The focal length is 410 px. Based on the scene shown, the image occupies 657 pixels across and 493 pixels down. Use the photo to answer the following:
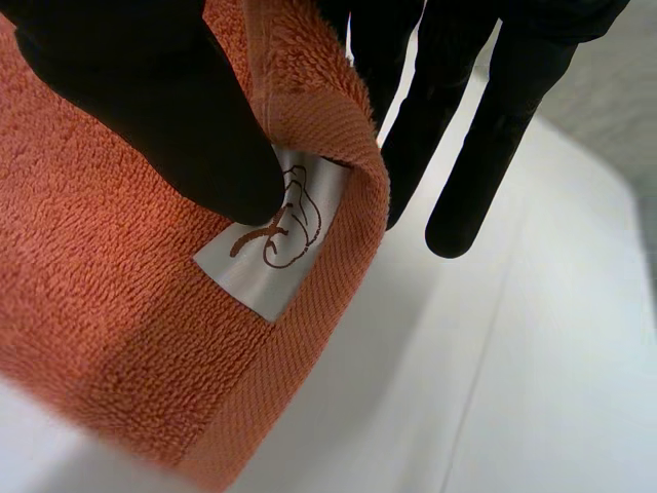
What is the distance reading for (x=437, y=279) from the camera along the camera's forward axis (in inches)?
9.09

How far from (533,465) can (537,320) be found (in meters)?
0.08

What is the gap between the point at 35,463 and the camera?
121mm

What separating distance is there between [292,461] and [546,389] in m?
0.15

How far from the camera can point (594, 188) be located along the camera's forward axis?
0.41 m

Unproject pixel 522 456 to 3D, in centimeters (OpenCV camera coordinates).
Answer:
(9.7, 10.5, 19.7)

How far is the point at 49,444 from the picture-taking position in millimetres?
124

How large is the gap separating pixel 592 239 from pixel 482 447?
233 mm

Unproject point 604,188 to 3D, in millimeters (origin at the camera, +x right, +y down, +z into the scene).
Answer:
(290, -57, 416)

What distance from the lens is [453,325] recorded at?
0.711 feet

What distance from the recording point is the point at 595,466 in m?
0.21

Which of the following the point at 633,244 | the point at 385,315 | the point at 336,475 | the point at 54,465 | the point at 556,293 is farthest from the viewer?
the point at 633,244

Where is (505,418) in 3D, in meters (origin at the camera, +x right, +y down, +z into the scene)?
(0.091, 0.089, 0.203)

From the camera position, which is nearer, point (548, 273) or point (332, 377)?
point (332, 377)

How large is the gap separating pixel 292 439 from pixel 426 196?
0.18 meters

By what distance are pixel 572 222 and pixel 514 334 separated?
6.41 inches

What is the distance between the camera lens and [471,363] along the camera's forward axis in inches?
8.23

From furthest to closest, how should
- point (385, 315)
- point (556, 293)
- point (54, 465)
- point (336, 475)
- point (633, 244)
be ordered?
point (633, 244) > point (556, 293) > point (385, 315) > point (336, 475) > point (54, 465)

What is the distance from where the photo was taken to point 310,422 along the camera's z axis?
0.531 ft

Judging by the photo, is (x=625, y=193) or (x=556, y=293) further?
(x=625, y=193)

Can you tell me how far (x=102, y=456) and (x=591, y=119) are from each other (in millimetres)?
558

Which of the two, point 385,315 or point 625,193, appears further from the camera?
point 625,193

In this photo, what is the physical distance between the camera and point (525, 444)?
0.20 meters
